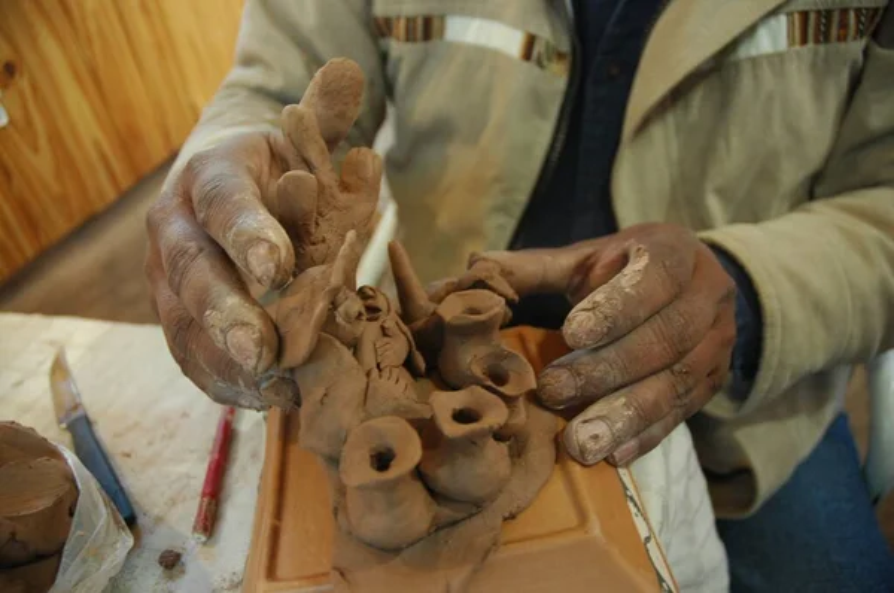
Input: Estimate the camera's range to the small clay pot at (385, 484). In centimeters, please. Number only.
Output: 39.7
Input: Estimate the camera's range to the red pencil. In centimeters, please. Number only.
Output: 60.0
Input: Estimate the camera's range to the wet clay figure at (315, 170). In centimeters, please. Number only.
Output: 47.9
